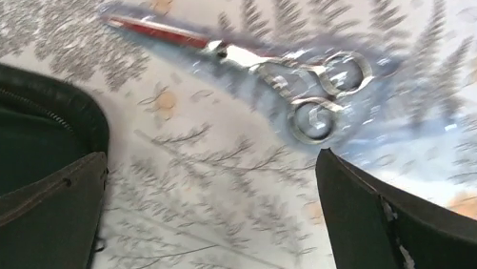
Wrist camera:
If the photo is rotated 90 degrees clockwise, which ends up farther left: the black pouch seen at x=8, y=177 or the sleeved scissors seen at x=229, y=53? the black pouch
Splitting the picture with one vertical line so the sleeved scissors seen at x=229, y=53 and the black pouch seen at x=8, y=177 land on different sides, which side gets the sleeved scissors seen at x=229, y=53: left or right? right
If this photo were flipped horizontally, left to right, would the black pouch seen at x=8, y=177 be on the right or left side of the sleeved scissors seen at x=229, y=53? right
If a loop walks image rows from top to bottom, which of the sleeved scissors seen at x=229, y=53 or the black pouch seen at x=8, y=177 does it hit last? the black pouch
